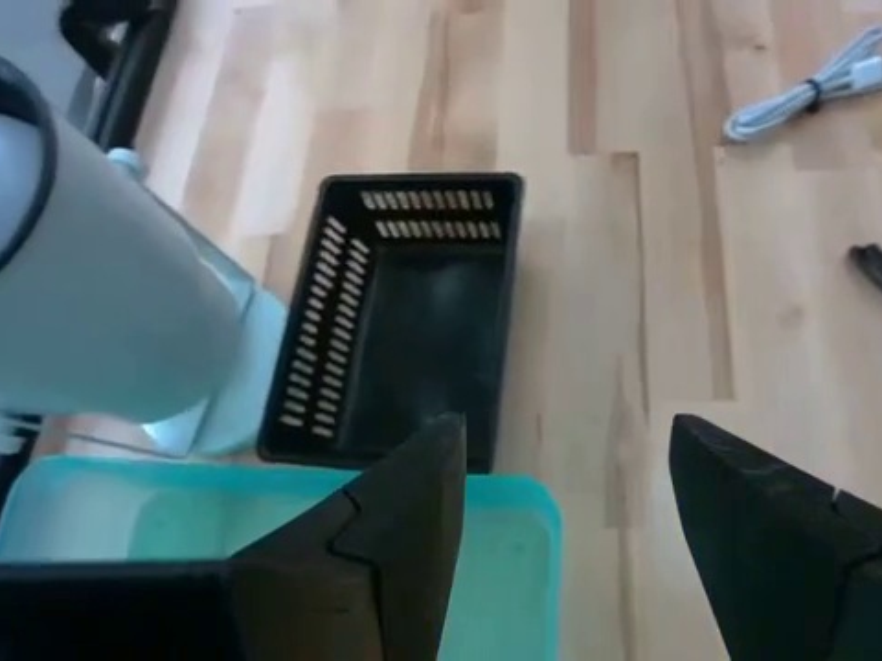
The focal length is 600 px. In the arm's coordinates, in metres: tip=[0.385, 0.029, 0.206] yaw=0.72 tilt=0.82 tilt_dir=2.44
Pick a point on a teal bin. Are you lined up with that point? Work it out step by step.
Teal bin: pixel (92, 507)
Spot straight below the gripper: (602, 556)
Gap right in the image ≈ -0.284 m
Gap up in the image ≈ 0.028 m
Image right, in the arm's axes = (cos(yaw), sin(yaw)) = (cos(0.72), sin(0.72)) = (0.752, 0.659)
Image up, in the arm's axes = (-sin(yaw), cos(yaw)) = (-0.659, 0.752)
Move = gap right × image right + gap up × image up = -0.284 × (0.752, 0.659) + 0.028 × (-0.659, 0.752) = (-0.232, -0.166) m
New position = tip + move = (0.385, 0.029) + (-0.232, -0.166) = (0.153, -0.137) m
Distance to move = √((-0.232)² + (-0.166)²) = 0.285 m
Lined up (within 0.02 m)? 0.285 ≥ 0.02, so no
